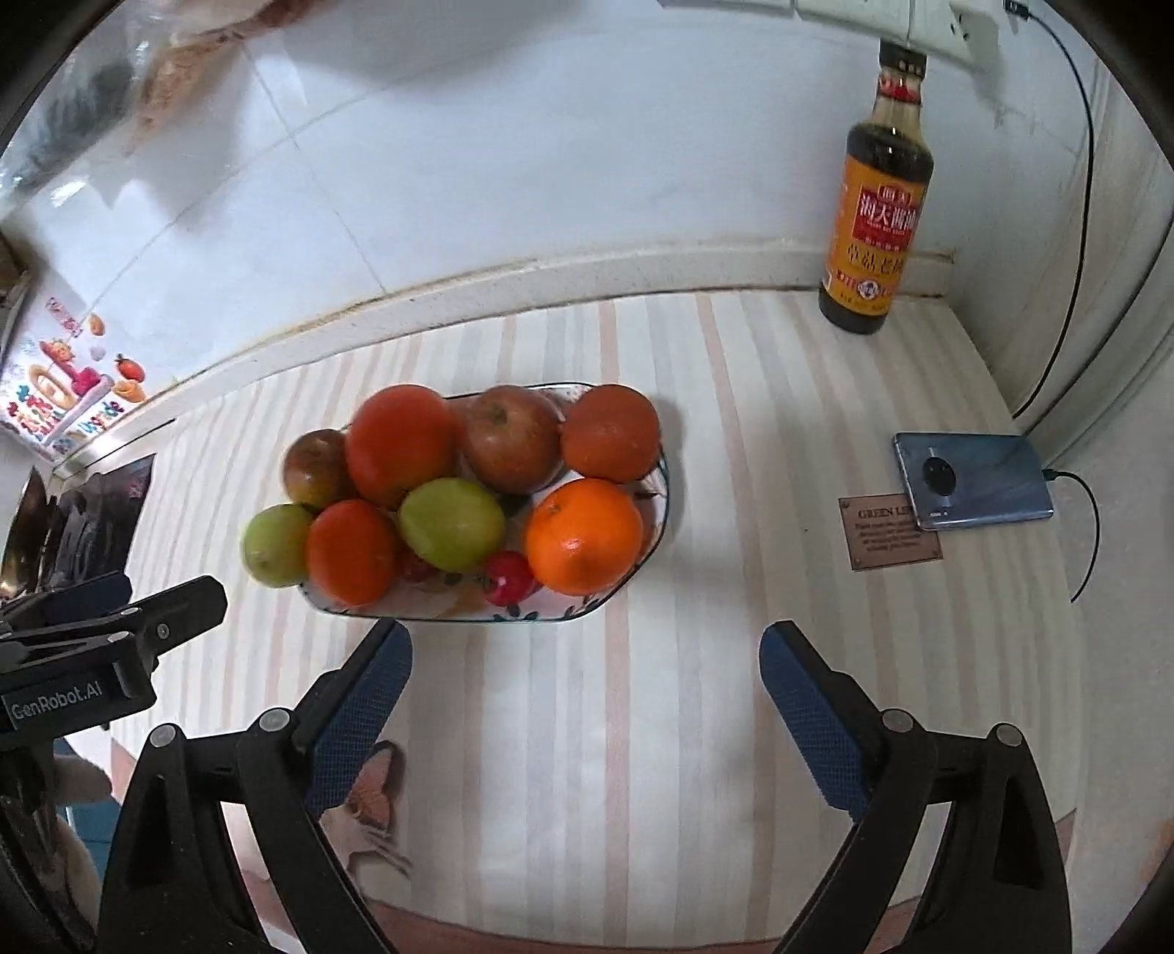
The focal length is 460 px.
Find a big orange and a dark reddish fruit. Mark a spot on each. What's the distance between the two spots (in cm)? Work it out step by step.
Big orange: at (585, 534), depth ≈ 21.4 cm
Dark reddish fruit: at (507, 574), depth ≈ 23.7 cm
Gap across the image ≈ 4.8 cm
Depth gap = 23.7 - 21.4 = 2.3 cm
Distance = √(gap across the image² + depth gap²) = √(4.8² + 2.3²) = 5.3 cm
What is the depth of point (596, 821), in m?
0.204
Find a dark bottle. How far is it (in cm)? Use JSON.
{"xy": [882, 223], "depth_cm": 21.5}
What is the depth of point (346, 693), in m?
0.081
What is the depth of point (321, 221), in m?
0.276
